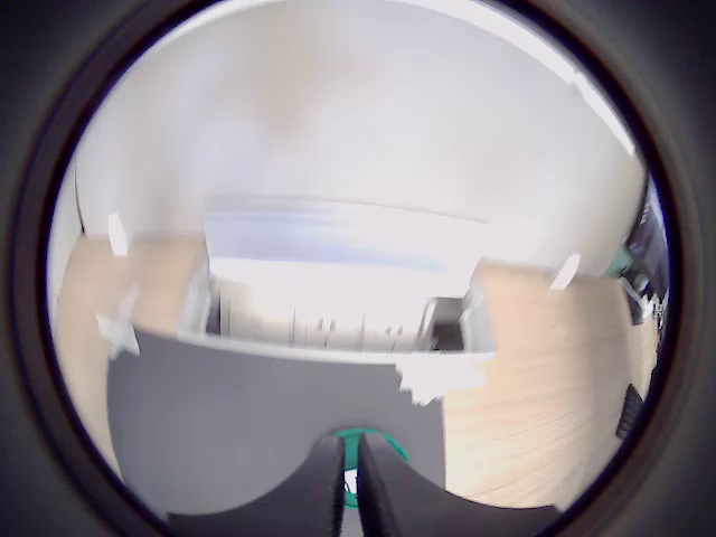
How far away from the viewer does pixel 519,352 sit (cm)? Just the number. 31.7
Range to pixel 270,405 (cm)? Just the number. 24.7
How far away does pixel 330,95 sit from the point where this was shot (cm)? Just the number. 21.2
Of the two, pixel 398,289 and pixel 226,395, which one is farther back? pixel 398,289
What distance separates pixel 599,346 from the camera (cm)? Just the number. 33.7
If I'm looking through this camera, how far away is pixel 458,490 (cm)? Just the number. 20.9
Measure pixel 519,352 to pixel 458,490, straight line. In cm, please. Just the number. 18.5
